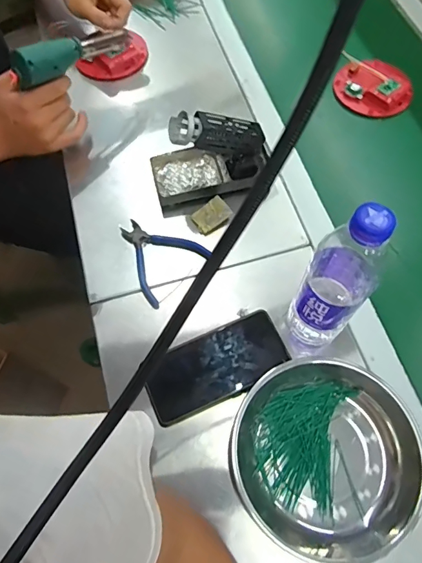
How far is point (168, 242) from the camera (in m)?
0.545
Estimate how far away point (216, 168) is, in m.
0.512
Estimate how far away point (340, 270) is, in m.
0.372
